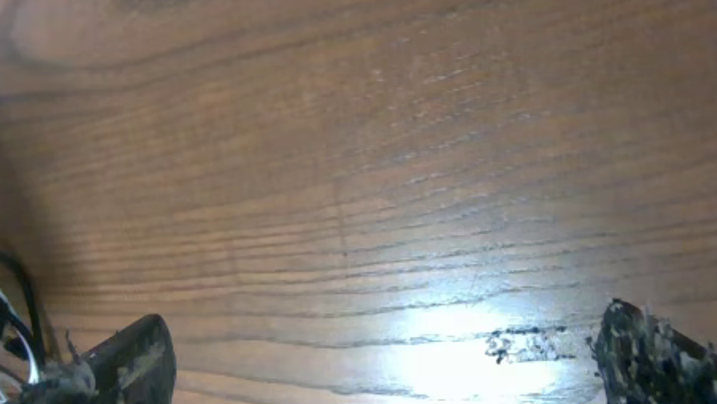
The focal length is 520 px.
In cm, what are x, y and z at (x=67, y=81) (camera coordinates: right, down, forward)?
(-16.8, -6.9, 29.7)

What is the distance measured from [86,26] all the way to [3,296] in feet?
0.673

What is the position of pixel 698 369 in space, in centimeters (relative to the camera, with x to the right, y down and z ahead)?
(4.5, 2.2, 6.7)

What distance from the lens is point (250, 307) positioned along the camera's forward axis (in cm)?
28.4

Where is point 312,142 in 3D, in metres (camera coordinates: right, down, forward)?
(-0.022, -0.029, 0.247)

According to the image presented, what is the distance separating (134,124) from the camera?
0.939 feet

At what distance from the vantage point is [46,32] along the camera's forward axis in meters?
0.295

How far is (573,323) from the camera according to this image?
0.719 ft

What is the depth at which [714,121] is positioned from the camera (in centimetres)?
18.2

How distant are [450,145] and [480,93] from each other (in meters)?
0.026

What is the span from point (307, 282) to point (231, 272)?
0.047 meters

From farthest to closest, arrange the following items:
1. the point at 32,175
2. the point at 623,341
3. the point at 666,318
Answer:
the point at 32,175
the point at 666,318
the point at 623,341

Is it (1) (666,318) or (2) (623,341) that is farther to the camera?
(1) (666,318)

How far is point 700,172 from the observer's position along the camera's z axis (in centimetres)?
18.7

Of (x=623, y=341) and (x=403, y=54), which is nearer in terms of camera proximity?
(x=623, y=341)

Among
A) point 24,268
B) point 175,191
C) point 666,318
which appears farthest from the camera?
point 24,268

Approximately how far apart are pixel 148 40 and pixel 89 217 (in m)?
0.117

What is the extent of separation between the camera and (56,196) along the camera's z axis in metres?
0.323

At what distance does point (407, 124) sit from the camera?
226 mm

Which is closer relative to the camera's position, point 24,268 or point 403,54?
point 403,54

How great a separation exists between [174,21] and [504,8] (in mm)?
164

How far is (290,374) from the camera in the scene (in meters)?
0.285

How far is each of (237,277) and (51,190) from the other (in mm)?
140
